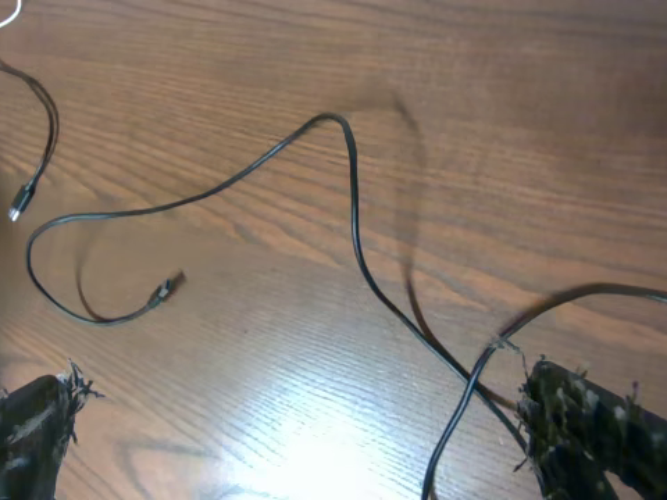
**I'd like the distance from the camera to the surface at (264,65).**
0.392 metres

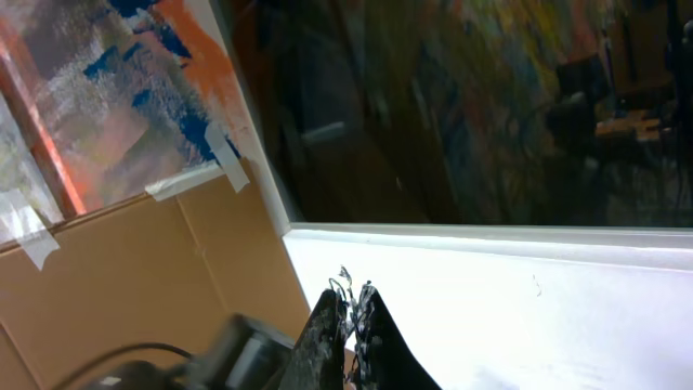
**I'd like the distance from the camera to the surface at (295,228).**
1.041 metres

